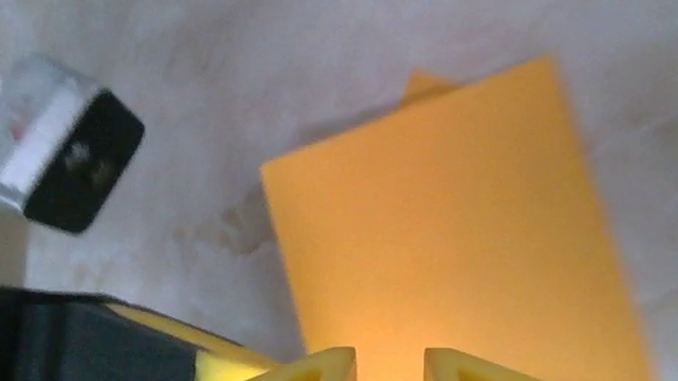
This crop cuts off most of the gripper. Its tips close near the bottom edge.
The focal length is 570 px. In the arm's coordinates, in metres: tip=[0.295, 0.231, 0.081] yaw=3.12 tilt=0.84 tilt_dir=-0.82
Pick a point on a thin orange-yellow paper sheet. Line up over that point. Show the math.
Thin orange-yellow paper sheet: pixel (440, 225)
Going straight down, the gripper lands at: (555, 319)
Gap right in the image ≈ -0.033 m
Gap up in the image ≈ 0.025 m
Image right, in the arm's axes = (cos(yaw), sin(yaw)) = (cos(3.12), sin(3.12)) = (-1.000, 0.022)
Image up, in the arm's axes = (-sin(yaw), cos(yaw)) = (-0.022, -1.000)
Move = gap right × image right + gap up × image up = -0.033 × (-1.000, 0.022) + 0.025 × (-0.022, -1.000) = (0.032, -0.026) m
Goal = tip + move = (0.295, 0.231) + (0.032, -0.026) = (0.327, 0.205) m
Distance to move = √(0.032² + (-0.026)²) = 0.041 m
Lined up before moving (within 0.02 m)? 0.041 ≥ 0.02, so no
